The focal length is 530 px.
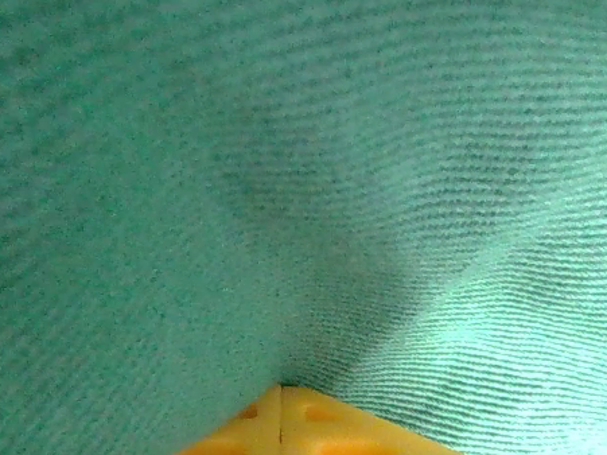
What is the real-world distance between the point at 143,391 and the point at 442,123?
0.050 meters

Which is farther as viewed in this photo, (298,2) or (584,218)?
(584,218)

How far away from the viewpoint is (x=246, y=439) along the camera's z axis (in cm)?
7.2

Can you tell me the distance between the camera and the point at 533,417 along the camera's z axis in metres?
0.102

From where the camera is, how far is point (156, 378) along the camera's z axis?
0.062m

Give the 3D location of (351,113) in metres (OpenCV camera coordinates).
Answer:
(0.006, -0.013, 0.062)

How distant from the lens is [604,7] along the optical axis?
6.8 centimetres

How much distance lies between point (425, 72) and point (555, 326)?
56 mm

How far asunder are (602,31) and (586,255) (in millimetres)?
36

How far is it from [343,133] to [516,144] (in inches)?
1.08

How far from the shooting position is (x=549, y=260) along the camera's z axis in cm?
8.8

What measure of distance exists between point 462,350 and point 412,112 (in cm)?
4.7

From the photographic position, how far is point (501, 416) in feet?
0.327

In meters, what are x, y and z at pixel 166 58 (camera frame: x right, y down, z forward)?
(-0.013, -0.016, 0.049)

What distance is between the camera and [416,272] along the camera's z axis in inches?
3.23

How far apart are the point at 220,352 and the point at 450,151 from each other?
41mm

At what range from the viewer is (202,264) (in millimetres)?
62

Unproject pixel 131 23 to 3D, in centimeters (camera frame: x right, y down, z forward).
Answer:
(-1.5, -1.8, 4.5)

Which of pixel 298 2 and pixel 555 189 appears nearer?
pixel 298 2

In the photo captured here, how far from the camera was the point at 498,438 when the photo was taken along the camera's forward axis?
0.334ft

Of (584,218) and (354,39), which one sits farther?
(584,218)
